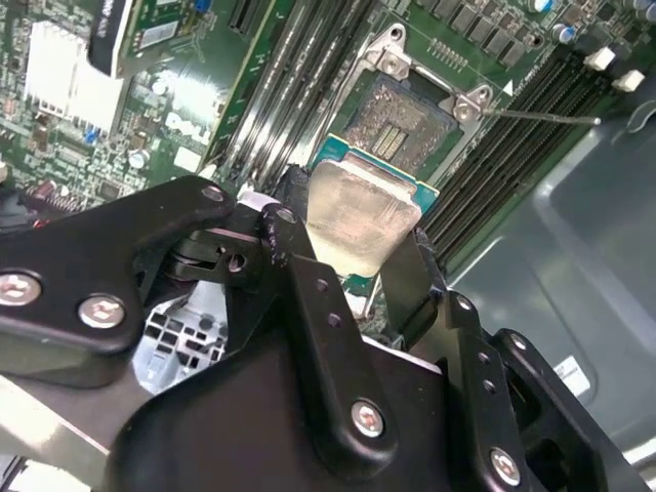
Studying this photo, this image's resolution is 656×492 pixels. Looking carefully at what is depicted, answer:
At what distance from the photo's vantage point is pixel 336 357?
7.1cm

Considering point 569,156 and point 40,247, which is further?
point 569,156

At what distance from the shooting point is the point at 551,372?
0.346ft

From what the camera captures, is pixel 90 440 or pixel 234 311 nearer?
pixel 90 440

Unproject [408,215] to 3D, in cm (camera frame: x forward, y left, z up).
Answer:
(14.6, -2.9, 1.0)

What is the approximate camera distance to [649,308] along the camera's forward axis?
15.6 cm

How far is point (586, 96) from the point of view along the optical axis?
0.208m

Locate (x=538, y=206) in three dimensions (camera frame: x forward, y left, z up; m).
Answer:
(0.235, -0.124, 0.022)

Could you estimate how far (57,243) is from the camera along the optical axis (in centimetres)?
6.7

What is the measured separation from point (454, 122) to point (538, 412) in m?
0.161

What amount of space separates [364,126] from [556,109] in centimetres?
10.1

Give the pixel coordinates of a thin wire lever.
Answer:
[555, 118]

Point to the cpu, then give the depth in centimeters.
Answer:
[359, 215], 14.6 centimeters

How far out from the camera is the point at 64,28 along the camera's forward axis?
19.5 centimetres

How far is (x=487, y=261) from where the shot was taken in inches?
10.02

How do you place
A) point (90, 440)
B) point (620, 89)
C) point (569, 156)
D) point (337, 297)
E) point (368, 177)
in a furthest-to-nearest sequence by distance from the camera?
point (569, 156)
point (620, 89)
point (368, 177)
point (337, 297)
point (90, 440)

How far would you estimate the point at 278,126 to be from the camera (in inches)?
8.73

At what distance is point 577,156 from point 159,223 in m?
0.230

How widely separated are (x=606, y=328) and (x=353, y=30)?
175 mm
